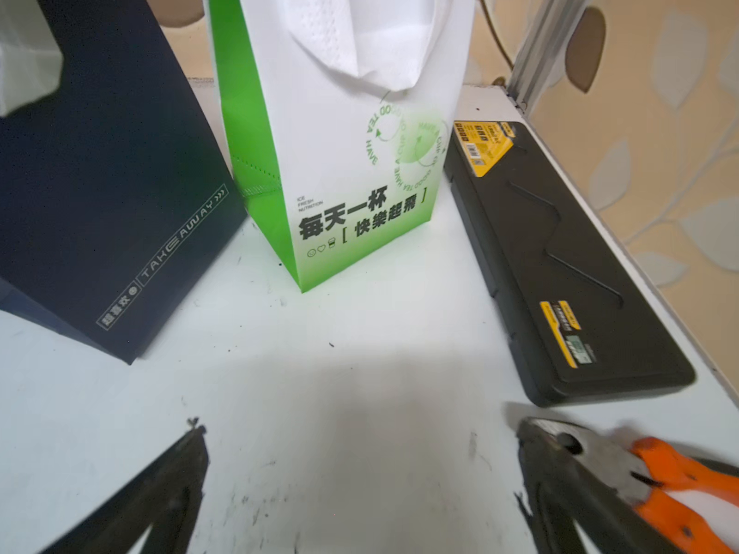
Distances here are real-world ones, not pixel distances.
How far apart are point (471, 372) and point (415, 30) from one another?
0.569ft

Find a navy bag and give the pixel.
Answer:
[51,191]

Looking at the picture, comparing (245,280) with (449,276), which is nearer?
(245,280)

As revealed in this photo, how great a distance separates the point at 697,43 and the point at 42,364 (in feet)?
1.586

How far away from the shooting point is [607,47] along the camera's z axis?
0.995ft

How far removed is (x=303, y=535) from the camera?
143mm

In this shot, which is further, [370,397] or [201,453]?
[370,397]

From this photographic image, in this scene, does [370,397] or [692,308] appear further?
[692,308]

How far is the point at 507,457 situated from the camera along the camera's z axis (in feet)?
0.564

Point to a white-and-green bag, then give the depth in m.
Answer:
(339,167), 0.161 m

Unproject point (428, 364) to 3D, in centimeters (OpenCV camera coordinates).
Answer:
(3.7, 5.0, 19.6)

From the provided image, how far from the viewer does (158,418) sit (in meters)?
0.163

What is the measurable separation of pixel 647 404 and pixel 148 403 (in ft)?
0.966

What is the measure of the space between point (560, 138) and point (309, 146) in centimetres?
34.2

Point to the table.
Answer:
[291, 383]

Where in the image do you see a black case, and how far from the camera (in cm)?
(579,264), 21.6 cm

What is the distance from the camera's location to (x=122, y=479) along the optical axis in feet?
0.481

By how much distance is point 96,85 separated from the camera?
12.9 centimetres

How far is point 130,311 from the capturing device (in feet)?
0.534

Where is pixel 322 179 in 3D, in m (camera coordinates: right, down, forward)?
(-0.024, -0.047, 0.159)

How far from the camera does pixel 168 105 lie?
16.3 centimetres
